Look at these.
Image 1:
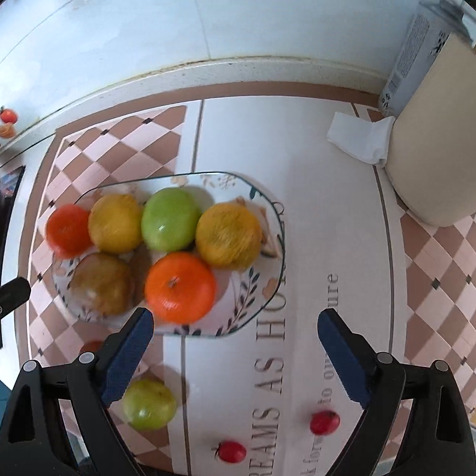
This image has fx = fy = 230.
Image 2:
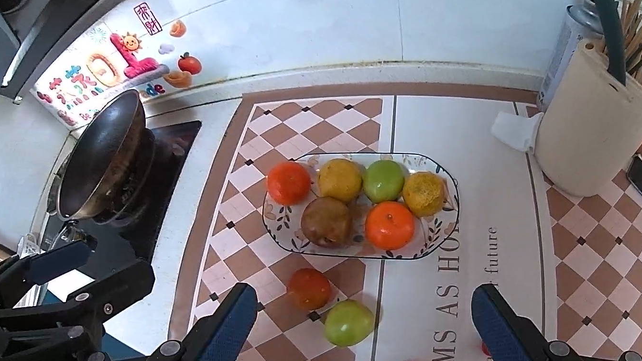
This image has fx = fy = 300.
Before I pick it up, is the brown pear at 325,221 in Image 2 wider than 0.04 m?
Yes.
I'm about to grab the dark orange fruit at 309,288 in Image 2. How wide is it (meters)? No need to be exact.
The breadth of the dark orange fruit at 309,288 in Image 2 is about 0.06 m.
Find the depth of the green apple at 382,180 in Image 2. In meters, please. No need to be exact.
The camera sees the green apple at 382,180 in Image 2 at a depth of 0.38 m.
